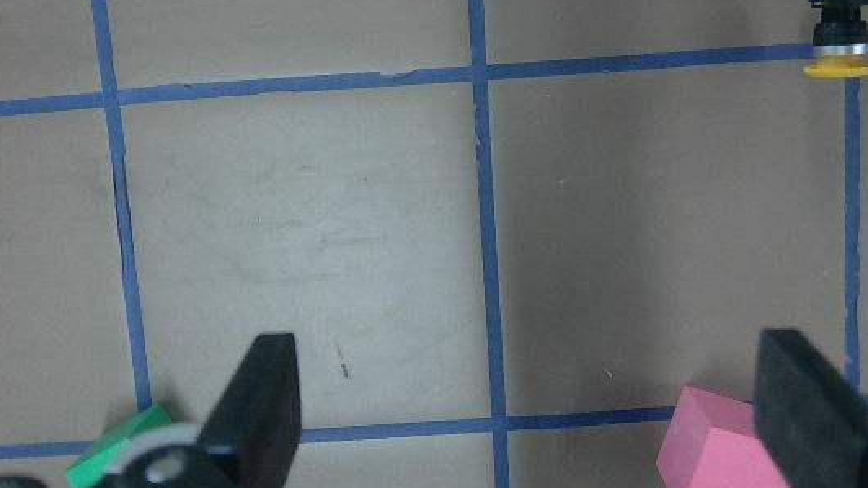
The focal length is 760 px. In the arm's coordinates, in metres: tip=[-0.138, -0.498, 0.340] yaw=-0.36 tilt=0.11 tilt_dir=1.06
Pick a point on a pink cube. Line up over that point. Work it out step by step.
Pink cube: at (725, 482)
Spot straight below the gripper: (493, 171)
Error right in the image ≈ 0.136 m
Error up in the image ≈ -0.182 m
Image right, in the arm's axes = (cos(yaw), sin(yaw)) = (cos(-0.36), sin(-0.36)) = (0.936, -0.352)
Image up, in the arm's axes = (-sin(yaw), cos(yaw)) = (0.352, 0.936)
Move = error right · image right + error up · image up = 0.136 · (0.936, -0.352) + (-0.182) · (0.352, 0.936) = (0.063, -0.218) m
Target = tip + move = (-0.138, -0.498) + (0.063, -0.218) = (-0.075, -0.716) m
Distance to move = √(0.063² + (-0.218)²) = 0.227 m
Lined up before moving (within 0.02 m)? 0.227 ≥ 0.02, so no
